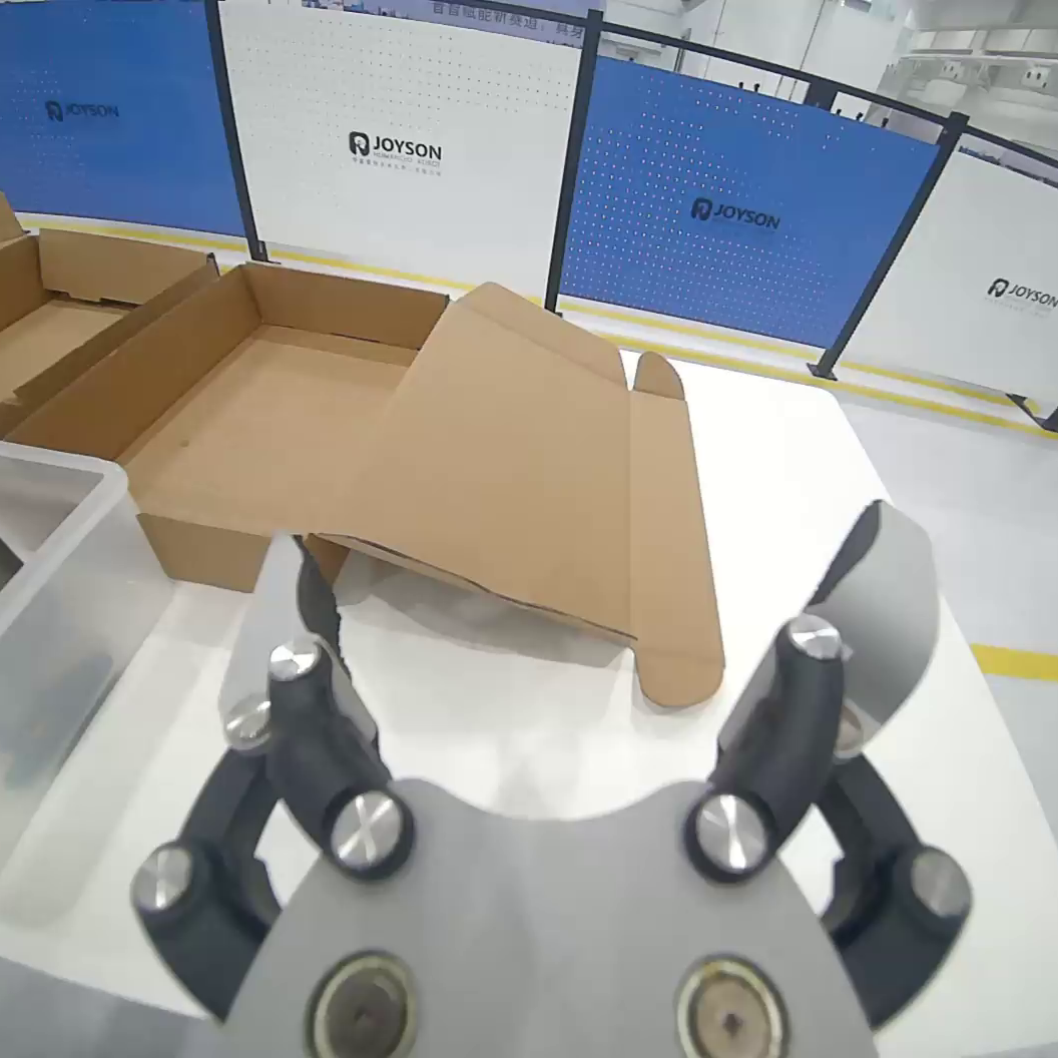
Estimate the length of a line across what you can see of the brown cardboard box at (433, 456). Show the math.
Actual size: about 48.0 cm
Opposite edges: (93, 367), (704, 528)
Size in the image = sqrt((704 - 93)^2 + (528 - 367)^2) = 632 px
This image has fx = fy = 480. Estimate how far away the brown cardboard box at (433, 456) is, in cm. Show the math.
Depth = focal length * actual size / size in the image = 480 * 48.0 / 632 = 36.5 cm
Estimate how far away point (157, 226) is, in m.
2.26
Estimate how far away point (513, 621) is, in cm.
31.3
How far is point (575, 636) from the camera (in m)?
0.31
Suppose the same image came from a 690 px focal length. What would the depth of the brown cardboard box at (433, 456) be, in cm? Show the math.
Depth = focal length * actual size / size in the image = 690 * 48.0 / 632 = 52.4 cm
